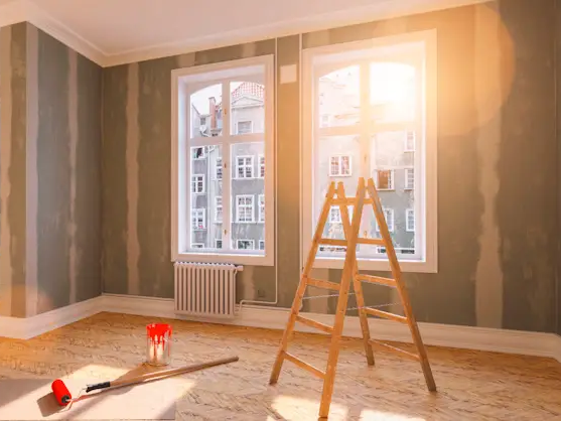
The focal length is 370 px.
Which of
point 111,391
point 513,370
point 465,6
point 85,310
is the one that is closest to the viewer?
point 111,391

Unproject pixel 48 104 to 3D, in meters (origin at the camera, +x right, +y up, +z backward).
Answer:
(-2.30, 1.05, -3.52)

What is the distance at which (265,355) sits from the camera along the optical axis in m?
2.94

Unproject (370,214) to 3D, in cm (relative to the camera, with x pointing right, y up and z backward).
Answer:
(87, -3, -368)

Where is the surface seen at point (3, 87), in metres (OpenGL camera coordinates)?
(-2.61, 1.16, -3.32)

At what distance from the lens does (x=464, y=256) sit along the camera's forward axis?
3.26m

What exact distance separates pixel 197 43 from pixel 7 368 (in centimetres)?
342

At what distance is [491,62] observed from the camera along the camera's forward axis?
10.5 ft

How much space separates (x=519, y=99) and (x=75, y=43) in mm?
4273

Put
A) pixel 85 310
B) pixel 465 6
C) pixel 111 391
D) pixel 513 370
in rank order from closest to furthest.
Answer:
pixel 111 391
pixel 513 370
pixel 465 6
pixel 85 310

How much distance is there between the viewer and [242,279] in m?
3.79

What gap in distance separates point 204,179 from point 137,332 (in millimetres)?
1777

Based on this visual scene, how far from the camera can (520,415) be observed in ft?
6.97

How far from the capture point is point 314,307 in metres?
3.57

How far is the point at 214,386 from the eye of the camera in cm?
235

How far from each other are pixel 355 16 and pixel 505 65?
1.34 meters

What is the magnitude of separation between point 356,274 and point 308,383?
2.54ft

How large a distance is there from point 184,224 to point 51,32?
2.32 meters

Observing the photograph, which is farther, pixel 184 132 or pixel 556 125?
pixel 184 132

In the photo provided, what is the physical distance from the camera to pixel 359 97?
371 centimetres

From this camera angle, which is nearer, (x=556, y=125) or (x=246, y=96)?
(x=556, y=125)

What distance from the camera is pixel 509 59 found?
3.18m

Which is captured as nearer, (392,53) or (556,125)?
(556,125)
